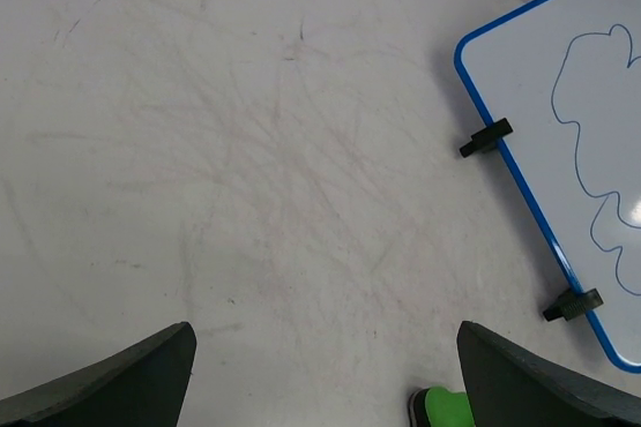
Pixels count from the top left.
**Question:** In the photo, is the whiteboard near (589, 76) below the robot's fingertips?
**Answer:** No.

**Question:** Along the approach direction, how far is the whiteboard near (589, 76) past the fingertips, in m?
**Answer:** About 0.261 metres.

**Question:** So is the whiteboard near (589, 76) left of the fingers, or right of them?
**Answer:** Right.

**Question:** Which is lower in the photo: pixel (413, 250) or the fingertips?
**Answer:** The fingertips.

